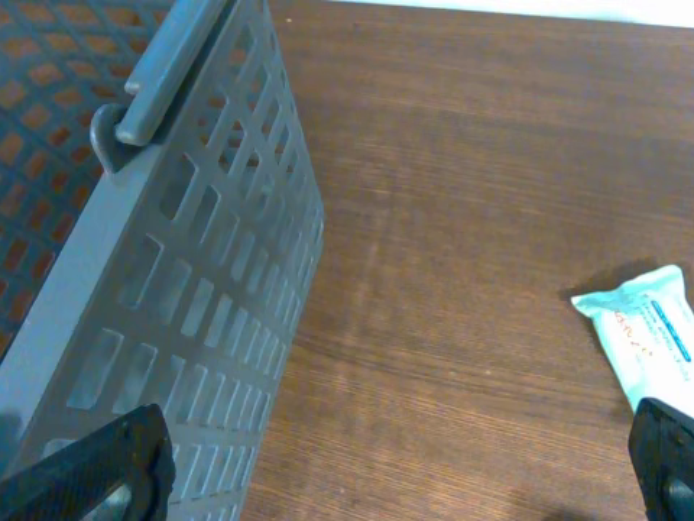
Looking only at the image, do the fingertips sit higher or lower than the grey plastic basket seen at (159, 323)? The fingertips are lower in the image.
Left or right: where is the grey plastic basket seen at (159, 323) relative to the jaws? Confirmed: left.
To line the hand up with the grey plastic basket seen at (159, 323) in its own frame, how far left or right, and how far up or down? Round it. Go 10 cm left and 3 cm down.
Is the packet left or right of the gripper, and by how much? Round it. For the packet: 18 cm right.
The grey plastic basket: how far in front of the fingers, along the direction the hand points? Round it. The grey plastic basket: 9 cm.
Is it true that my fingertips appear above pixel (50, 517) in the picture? Yes.
